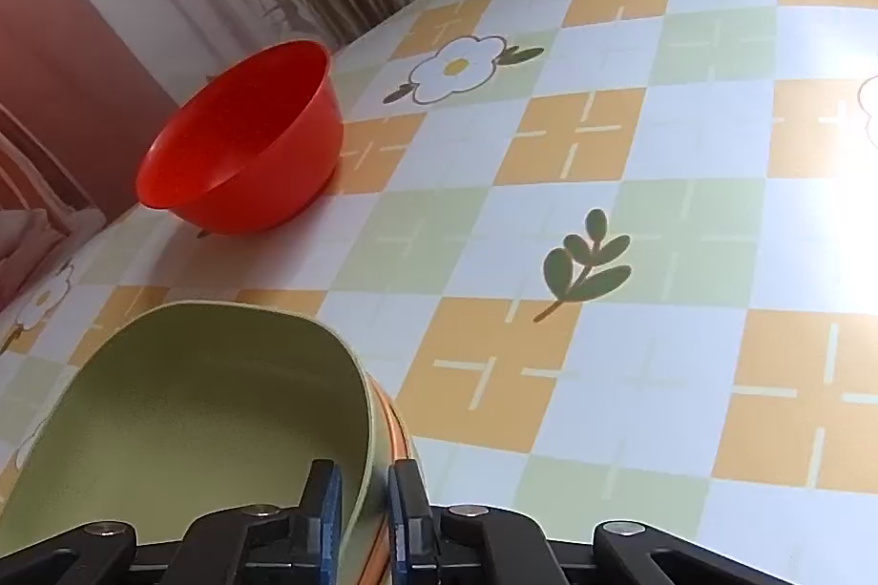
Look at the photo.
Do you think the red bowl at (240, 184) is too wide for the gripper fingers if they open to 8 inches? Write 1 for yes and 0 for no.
0
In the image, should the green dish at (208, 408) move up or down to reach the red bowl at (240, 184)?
Up
